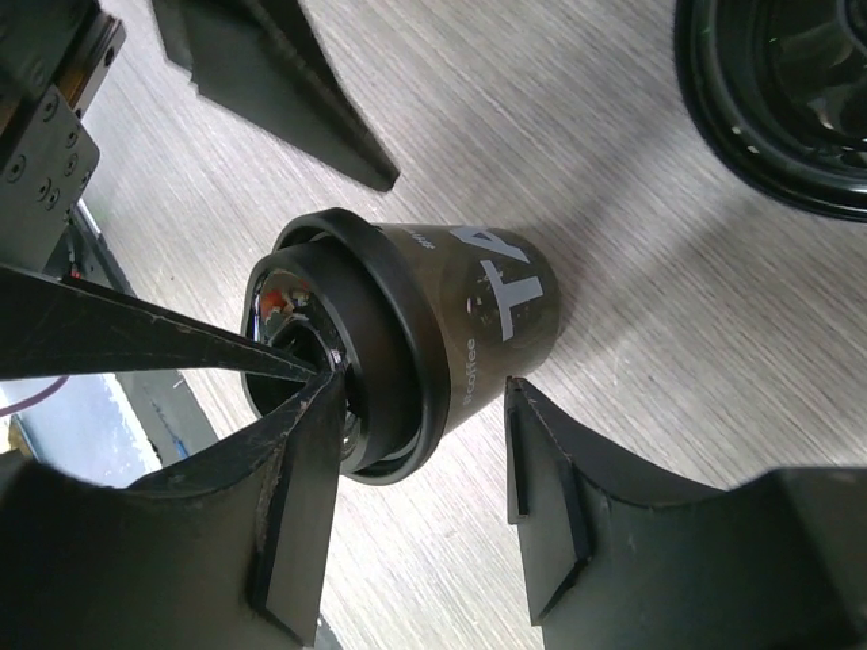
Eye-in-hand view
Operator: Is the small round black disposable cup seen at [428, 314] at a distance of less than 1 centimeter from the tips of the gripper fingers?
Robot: Nope
